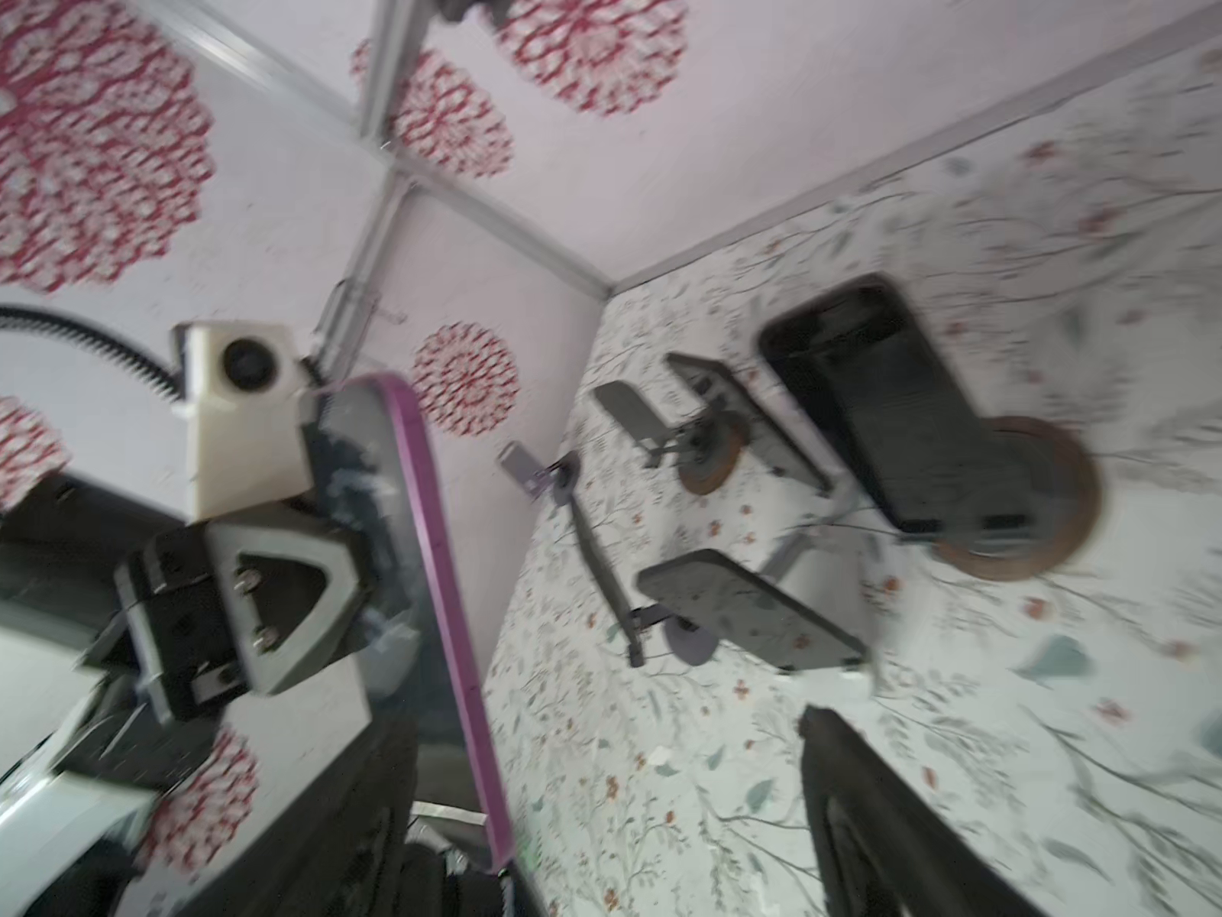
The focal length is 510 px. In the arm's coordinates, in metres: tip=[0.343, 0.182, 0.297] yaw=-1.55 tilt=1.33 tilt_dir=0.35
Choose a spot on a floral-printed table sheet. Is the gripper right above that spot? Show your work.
Floral-printed table sheet: at (1110, 708)
Going straight down, the gripper lands at: (1121, 828)
Gap right in the image: about 0.019 m, ignoring height (the point only appears left of the landing spot because of the viewpoint)
Gap up in the image: about 0.042 m
Image right, in the arm's axes = (cos(yaw), sin(yaw)) = (cos(-1.55), sin(-1.55)) = (0.021, -1.000)
Image up, in the arm's axes = (-sin(yaw), cos(yaw)) = (1.000, 0.021)
Move = gap right * image right + gap up * image up = 0.019 * (0.021, -1.000) + 0.042 * (1.000, 0.021) = (0.042, -0.018) m
New position = tip + move = (0.343, 0.182) + (0.042, -0.018) = (0.385, 0.164) m
Distance to move = sqrt(0.042^2 + (-0.018)^2) = 0.046 m
Lined up (within 0.02 m)? 0.046 >= 0.02, so no
